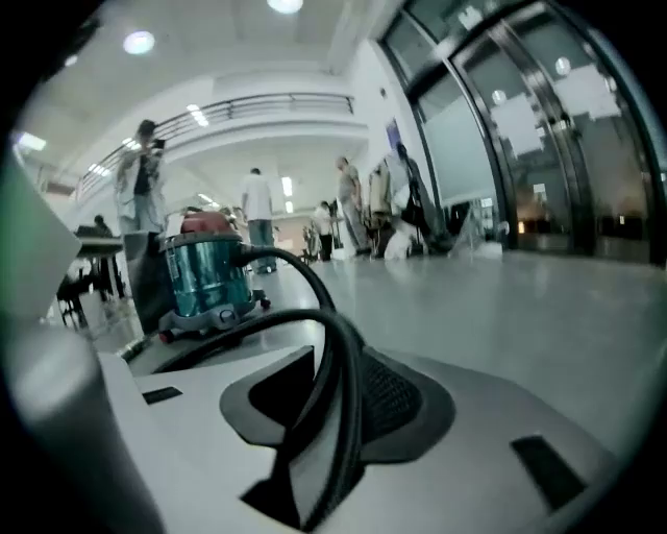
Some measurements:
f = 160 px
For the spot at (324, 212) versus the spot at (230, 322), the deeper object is the spot at (324, 212).
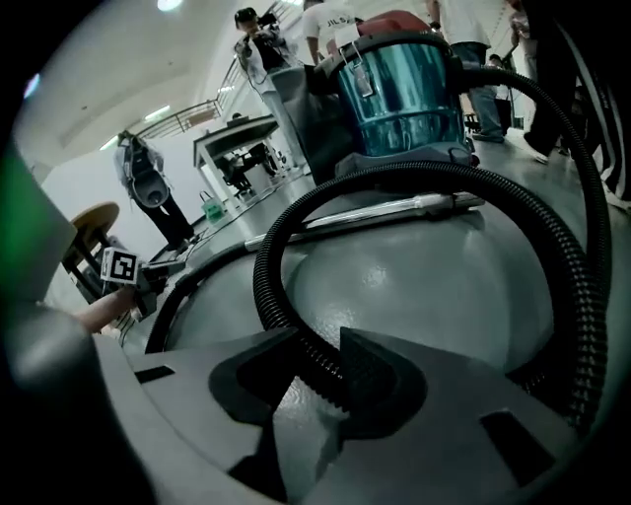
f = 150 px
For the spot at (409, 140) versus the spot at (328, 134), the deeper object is the spot at (328, 134).
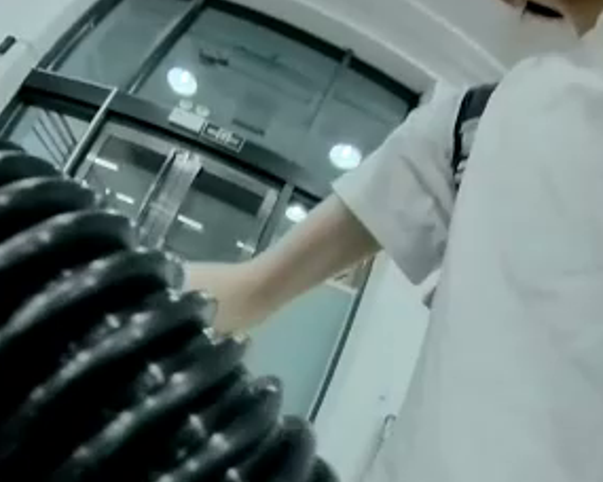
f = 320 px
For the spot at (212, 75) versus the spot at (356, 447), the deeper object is the spot at (212, 75).
